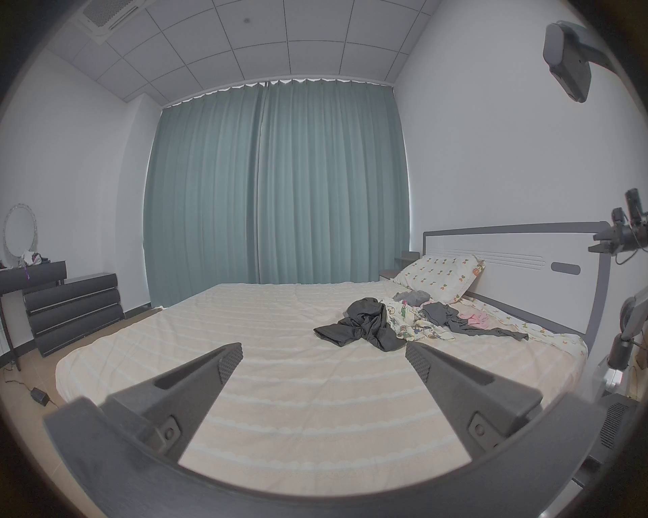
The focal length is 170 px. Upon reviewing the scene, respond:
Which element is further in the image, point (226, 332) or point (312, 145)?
point (312, 145)

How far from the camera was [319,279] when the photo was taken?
1.821 m

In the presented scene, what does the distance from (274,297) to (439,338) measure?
968mm

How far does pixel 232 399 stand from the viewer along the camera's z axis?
312mm

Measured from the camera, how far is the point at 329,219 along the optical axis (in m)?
1.782

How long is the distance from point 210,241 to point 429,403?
2.149 m

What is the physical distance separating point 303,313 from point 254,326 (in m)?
0.254

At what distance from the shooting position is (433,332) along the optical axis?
0.578 metres

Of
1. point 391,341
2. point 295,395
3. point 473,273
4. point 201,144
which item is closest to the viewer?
point 295,395

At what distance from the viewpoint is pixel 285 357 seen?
1.661ft

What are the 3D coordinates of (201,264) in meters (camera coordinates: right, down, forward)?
(-1.393, 0.071, 1.753)

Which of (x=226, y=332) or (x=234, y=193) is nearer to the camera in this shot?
(x=226, y=332)

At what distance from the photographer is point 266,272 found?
1.783 metres

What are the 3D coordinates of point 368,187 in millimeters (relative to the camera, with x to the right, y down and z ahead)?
(488, -774, 1783)

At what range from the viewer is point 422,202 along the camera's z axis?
156.6cm

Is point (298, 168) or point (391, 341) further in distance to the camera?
point (298, 168)

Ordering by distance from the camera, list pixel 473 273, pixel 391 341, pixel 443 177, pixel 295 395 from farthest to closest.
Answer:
pixel 443 177 > pixel 473 273 > pixel 391 341 > pixel 295 395

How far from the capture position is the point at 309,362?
0.487 meters

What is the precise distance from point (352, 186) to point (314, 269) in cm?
97.6

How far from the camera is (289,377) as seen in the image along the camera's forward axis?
418mm

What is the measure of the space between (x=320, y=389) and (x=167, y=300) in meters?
2.475

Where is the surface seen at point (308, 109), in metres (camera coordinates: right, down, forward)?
(-0.168, -1.748, 1.659)

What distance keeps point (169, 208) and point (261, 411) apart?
2.420 m
